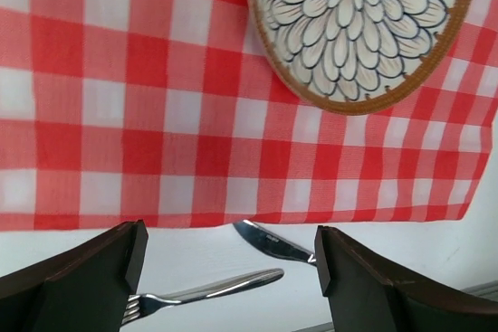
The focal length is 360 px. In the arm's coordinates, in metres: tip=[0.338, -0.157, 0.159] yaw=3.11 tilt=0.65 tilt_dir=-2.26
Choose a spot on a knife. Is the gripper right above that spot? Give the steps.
Knife: pixel (270, 241)
Where the gripper would land: (157, 151)
Offset right in the image ≈ 0.104 m
Offset up in the image ≈ -0.106 m
Image right, in the arm's axes = (cos(yaw), sin(yaw)) = (cos(3.11), sin(3.11)) = (-1.000, 0.032)
Image up, in the arm's axes = (-sin(yaw), cos(yaw)) = (-0.032, -1.000)
Move = offset right × image right + offset up × image up = 0.104 × (-1.000, 0.032) + (-0.106) × (-0.032, -1.000) = (-0.101, 0.109) m
Target = tip + move = (0.338, -0.157) + (-0.101, 0.109) = (0.237, -0.048) m
Length of the move = √((-0.101)² + 0.109²) = 0.149 m
Lined up (within 0.02 m)? 0.149 ≥ 0.02, so no
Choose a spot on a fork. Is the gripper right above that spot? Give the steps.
Fork: pixel (206, 290)
Where the gripper would land: (157, 151)
Offset right in the image ≈ 0.038 m
Offset up in the image ≈ -0.147 m
Image right, in the arm's axes = (cos(yaw), sin(yaw)) = (cos(3.11), sin(3.11)) = (-1.000, 0.032)
Image up, in the arm's axes = (-sin(yaw), cos(yaw)) = (-0.032, -1.000)
Move = offset right × image right + offset up × image up = 0.038 × (-1.000, 0.032) + (-0.147) × (-0.032, -1.000) = (-0.033, 0.148) m
Target = tip + move = (0.338, -0.157) + (-0.033, 0.148) = (0.305, -0.009) m
Length of the move = √((-0.033)² + 0.148²) = 0.152 m
Lined up (within 0.02 m)? 0.152 ≥ 0.02, so no
